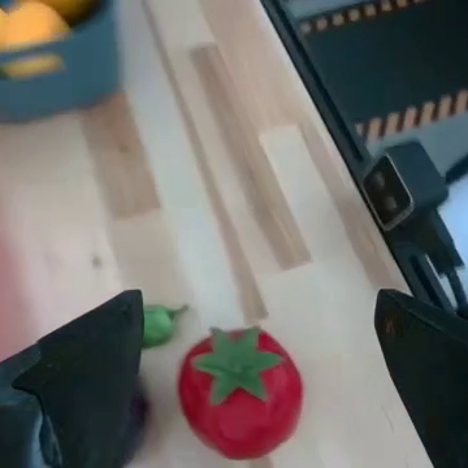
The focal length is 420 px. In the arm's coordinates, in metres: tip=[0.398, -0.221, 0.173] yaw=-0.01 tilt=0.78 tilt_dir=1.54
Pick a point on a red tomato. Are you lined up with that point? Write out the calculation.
Red tomato: at (238, 385)
Spot straight below the gripper: (238, 369)
Offset right in the image ≈ 0.000 m
Offset up in the image ≈ -0.008 m
Image right, in the arm's axes = (cos(yaw), sin(yaw)) = (cos(-0.01), sin(-0.01)) = (1.000, -0.010)
Image up, in the arm's axes = (-sin(yaw), cos(yaw)) = (0.010, 1.000)
Move = offset right · image right + offset up · image up = 0.000 · (1.000, -0.010) + (-0.008) · (0.010, 1.000) = (0.000, -0.008) m
Goal = tip + move = (0.398, -0.221) + (0.000, -0.008) = (0.398, -0.229) m
Distance to move = √(0.000² + (-0.008)²) = 0.008 m
Lined up (within 0.02 m)? 0.008 < 0.02, so yes
